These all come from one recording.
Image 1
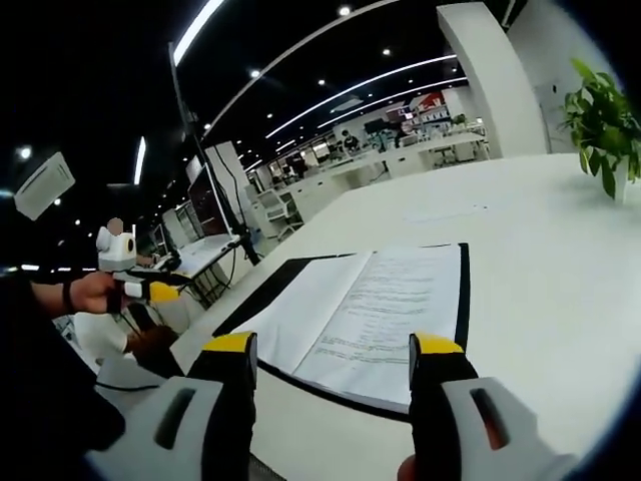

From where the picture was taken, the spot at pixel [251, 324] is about 39.4 centimetres away.
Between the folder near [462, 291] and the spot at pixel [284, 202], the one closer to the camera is the folder near [462, 291].
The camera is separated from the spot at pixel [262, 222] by 360.3 centimetres.
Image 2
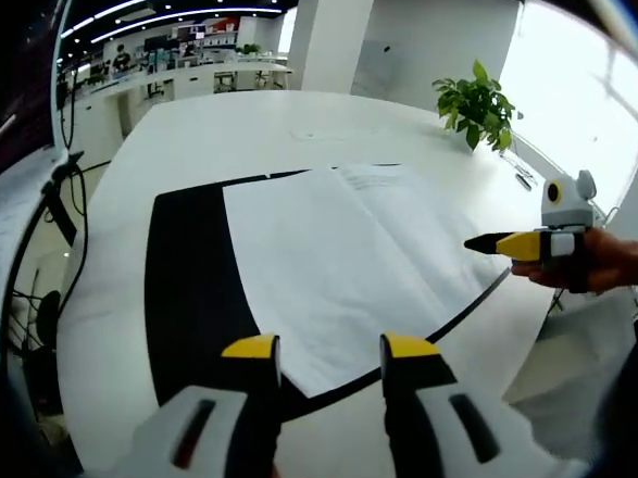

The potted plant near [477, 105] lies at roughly 61.0 centimetres from the camera.
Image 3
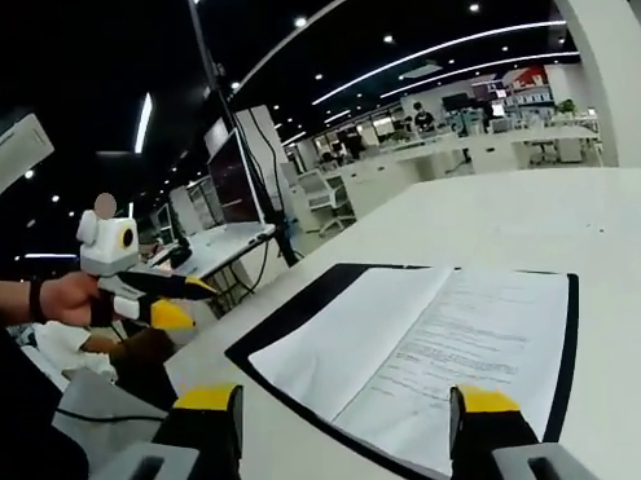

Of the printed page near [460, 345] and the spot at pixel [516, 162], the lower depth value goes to the printed page near [460, 345].
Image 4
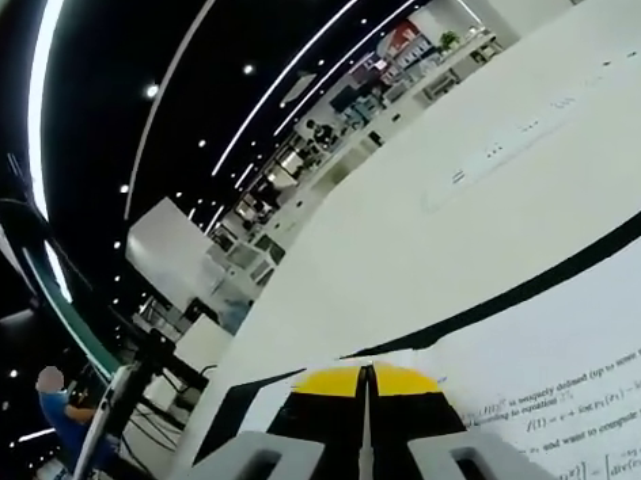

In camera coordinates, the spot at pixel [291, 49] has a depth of 395.6 centimetres.
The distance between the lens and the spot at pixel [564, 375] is 5.5 centimetres.
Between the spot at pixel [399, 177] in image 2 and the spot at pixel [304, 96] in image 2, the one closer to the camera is the spot at pixel [399, 177] in image 2.
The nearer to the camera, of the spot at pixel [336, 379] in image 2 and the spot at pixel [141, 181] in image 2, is the spot at pixel [336, 379] in image 2.
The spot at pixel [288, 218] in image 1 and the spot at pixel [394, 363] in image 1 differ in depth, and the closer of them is the spot at pixel [394, 363] in image 1.
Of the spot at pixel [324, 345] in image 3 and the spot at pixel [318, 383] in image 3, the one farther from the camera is the spot at pixel [324, 345] in image 3.
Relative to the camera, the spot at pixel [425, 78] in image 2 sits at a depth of 210.4 centimetres.
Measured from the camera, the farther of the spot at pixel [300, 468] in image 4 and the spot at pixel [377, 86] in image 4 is the spot at pixel [377, 86] in image 4.
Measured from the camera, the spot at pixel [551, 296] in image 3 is 24.0 centimetres away.
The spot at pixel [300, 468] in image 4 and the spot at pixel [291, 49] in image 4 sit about 506.0 centimetres from each other.
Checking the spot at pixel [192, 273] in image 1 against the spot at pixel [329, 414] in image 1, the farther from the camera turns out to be the spot at pixel [192, 273] in image 1.
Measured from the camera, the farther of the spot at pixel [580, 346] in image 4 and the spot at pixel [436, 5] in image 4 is the spot at pixel [436, 5] in image 4.
